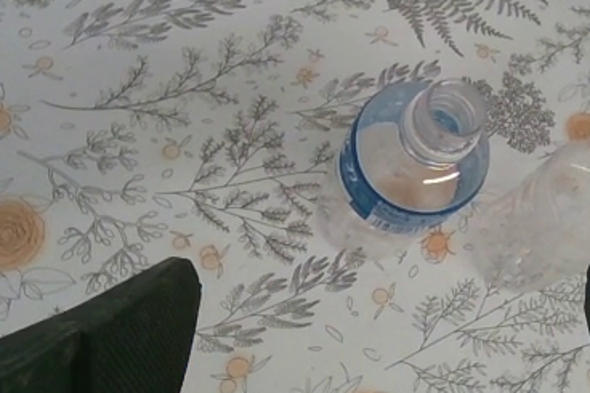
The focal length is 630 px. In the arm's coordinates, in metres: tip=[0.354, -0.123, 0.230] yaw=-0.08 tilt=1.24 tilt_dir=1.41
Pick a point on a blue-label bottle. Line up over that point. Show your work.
Blue-label bottle: at (414, 169)
Spot straight below the gripper: (299, 361)
Error right in the image: about 0.032 m
Error up in the image: about 0.067 m
Image right, in the arm's axes = (cos(yaw), sin(yaw)) = (cos(-0.08), sin(-0.08)) = (0.997, -0.080)
Image up, in the arm's axes = (-sin(yaw), cos(yaw)) = (0.080, 0.997)
Move = error right * image right + error up * image up = 0.032 * (0.997, -0.080) + 0.067 * (0.080, 0.997) = (0.037, 0.064) m
New position = tip + move = (0.354, -0.123) + (0.037, 0.064) = (0.391, -0.059) m
Length of the move = sqrt(0.037^2 + 0.064^2) = 0.074 m
Lined up before moving (within 0.02 m)? 0.074 >= 0.02, so no
